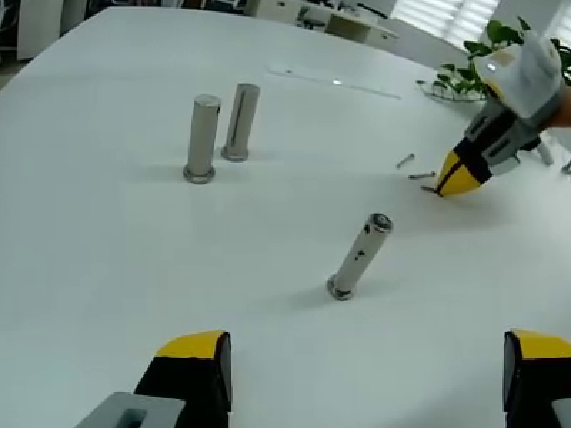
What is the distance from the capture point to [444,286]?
0.677ft

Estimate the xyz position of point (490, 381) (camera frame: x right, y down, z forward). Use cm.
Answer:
(12.9, 11.8, 14.6)

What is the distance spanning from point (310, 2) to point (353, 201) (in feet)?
11.057

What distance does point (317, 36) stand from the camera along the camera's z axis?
0.880 m

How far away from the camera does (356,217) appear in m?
0.244

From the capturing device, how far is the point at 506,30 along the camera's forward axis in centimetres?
56.8

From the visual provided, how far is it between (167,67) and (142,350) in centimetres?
38.7

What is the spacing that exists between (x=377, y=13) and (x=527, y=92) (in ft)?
12.458

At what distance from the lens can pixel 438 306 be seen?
0.628 ft

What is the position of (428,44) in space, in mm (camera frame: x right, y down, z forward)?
(1522, -1948, 2753)

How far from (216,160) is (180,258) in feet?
0.349

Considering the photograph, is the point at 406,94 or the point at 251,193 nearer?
the point at 251,193

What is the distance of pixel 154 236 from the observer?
183 mm

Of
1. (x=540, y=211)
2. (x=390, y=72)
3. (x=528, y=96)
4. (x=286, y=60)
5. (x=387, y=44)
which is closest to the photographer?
(x=528, y=96)

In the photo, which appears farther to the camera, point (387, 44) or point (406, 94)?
point (387, 44)

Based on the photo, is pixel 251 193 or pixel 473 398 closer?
pixel 473 398

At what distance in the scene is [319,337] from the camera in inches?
6.29

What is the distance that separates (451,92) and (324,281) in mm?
756

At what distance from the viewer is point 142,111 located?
282mm

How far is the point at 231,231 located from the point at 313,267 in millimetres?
59

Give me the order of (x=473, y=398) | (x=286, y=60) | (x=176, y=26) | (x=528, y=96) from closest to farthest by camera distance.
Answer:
(x=473, y=398)
(x=528, y=96)
(x=286, y=60)
(x=176, y=26)

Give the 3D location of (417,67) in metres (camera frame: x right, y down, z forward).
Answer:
(0.508, -0.602, 1.037)

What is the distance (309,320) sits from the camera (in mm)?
167
